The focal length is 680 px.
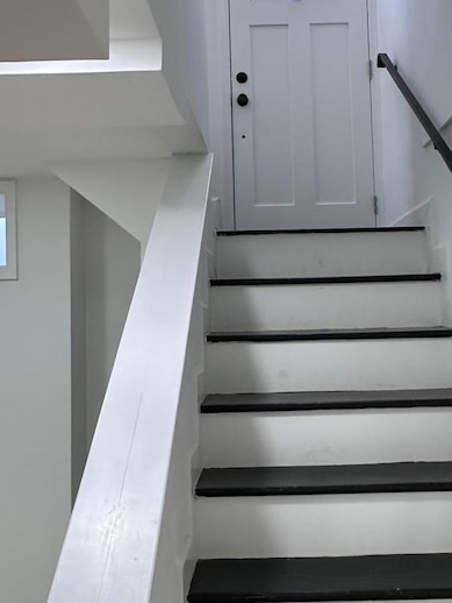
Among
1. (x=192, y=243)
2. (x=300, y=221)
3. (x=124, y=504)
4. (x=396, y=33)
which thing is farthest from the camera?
(x=300, y=221)

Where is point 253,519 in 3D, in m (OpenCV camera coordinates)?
(0.08, 0.60, 1.92)

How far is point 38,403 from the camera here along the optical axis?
131 inches

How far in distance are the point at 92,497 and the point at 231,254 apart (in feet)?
5.57

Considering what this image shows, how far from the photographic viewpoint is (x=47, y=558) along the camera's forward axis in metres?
3.30

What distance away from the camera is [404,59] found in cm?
318

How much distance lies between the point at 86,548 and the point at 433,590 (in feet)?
2.86

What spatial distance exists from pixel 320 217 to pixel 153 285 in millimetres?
2179

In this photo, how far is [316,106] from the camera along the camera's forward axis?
4.06 meters

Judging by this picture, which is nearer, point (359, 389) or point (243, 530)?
point (243, 530)

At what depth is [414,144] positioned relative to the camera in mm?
3136

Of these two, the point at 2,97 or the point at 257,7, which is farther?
the point at 257,7

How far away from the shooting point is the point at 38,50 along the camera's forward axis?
3.75 feet

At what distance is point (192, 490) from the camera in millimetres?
1924

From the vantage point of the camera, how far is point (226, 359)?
2.42m

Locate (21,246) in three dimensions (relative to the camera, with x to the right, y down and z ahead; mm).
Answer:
(-978, -269, 3340)

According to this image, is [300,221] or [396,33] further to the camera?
[300,221]

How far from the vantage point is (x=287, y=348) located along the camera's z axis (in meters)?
2.40

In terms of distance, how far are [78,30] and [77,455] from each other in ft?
8.73

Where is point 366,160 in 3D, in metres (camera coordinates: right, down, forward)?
(0.86, -0.86, 4.05)

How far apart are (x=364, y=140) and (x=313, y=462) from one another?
248cm

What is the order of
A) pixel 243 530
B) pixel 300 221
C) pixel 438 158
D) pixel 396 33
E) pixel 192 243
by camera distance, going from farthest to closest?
pixel 300 221, pixel 396 33, pixel 438 158, pixel 192 243, pixel 243 530

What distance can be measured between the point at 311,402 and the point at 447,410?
0.43 meters
